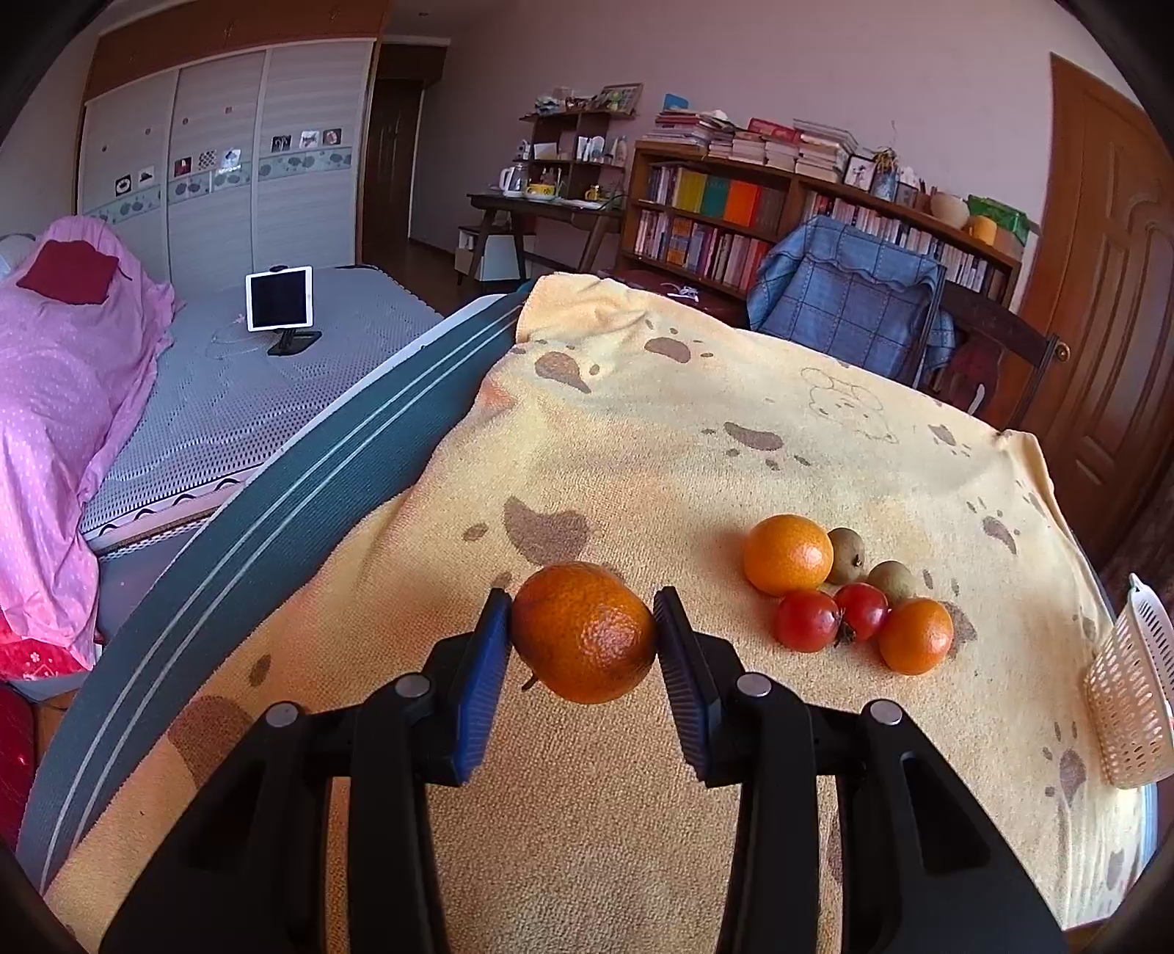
Measured from the camera, the closer of the stand at pixel column 291, row 343 and the orange at pixel column 585, row 634 is the orange.
The distance from the stand at pixel column 291, row 343 to the orange at pixel column 585, row 634 is 135 cm.
In camera coordinates, the blue plaid cover at pixel column 833, row 289 has a depth of 110 cm.
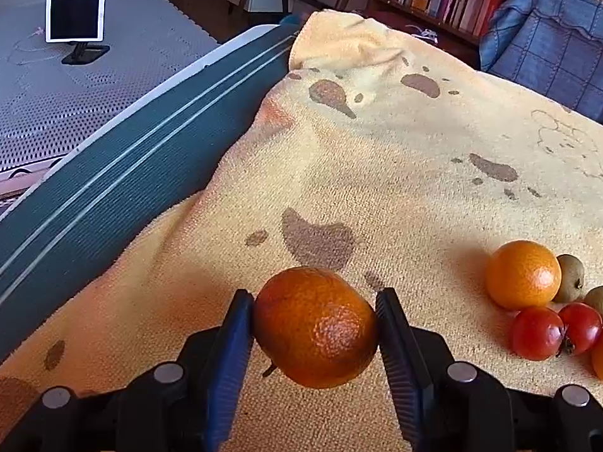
Measured from the camera, the closer of the blue plaid cover at pixel column 555, row 41 and the orange at pixel column 316, row 328 is the orange.
The distance from the blue plaid cover at pixel column 555, row 41 to the orange at pixel column 316, row 328 is 139 cm.
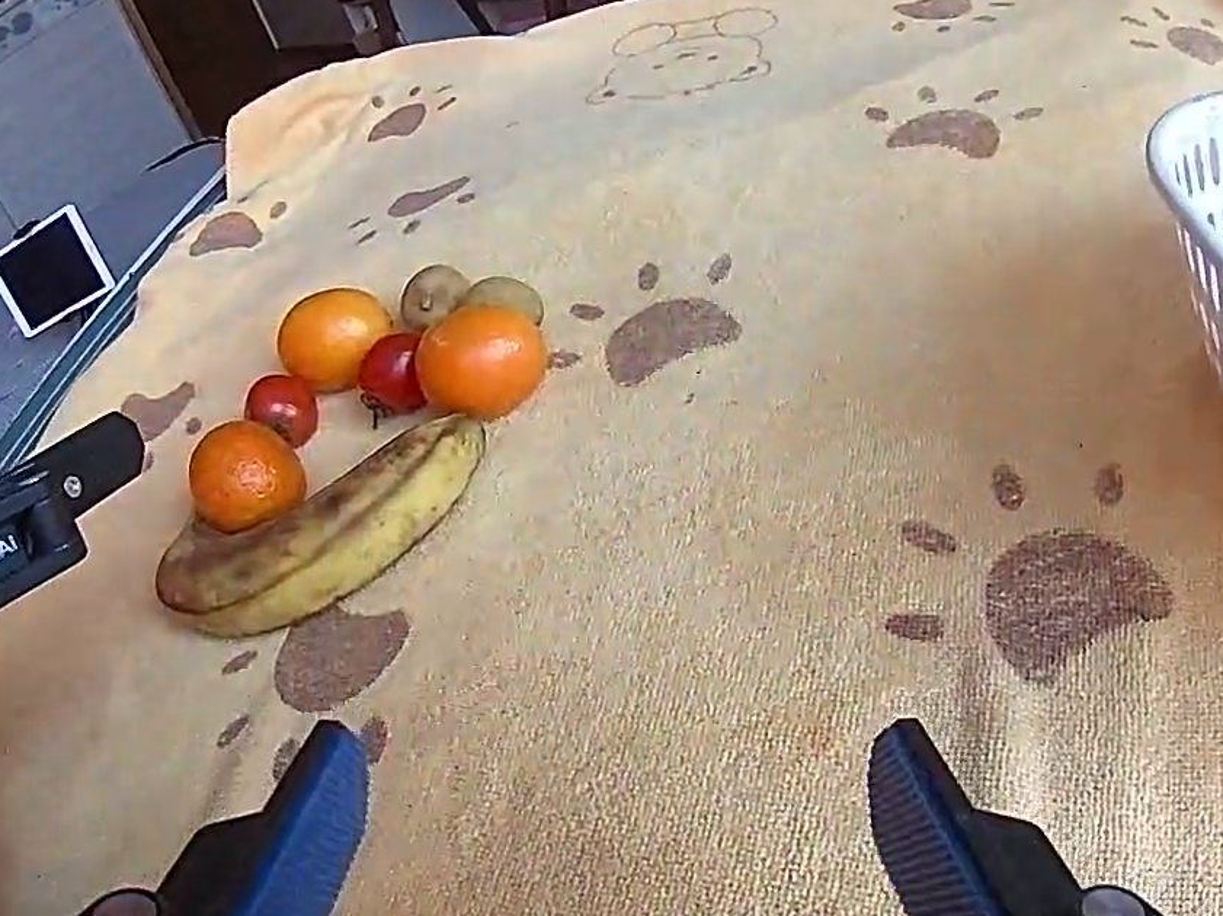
The distance from the banana at pixel column 252, row 582 to the orange at pixel column 477, row 358 is 10 cm.
